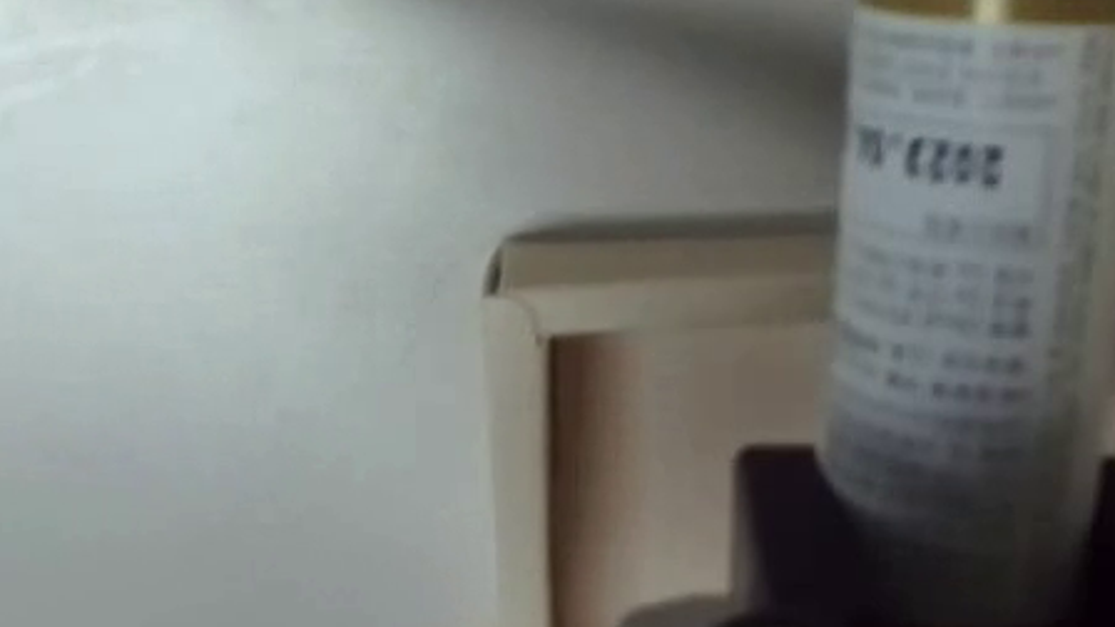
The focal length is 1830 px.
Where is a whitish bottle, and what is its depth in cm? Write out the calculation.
Pixel: (991, 215)
Endpoints: (832, 357), (1111, 385)
Apparent size = √((1111 − 832)² + (385 − 357)²) = 280 px
Physical size ≈ 2.3 cm
Distance from the camera = focal length × physical size / apparent size = 1830 × 2.3 / 280 = 15.0 cm
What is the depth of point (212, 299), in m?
0.25
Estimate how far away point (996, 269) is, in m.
0.15
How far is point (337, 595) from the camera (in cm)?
26.8
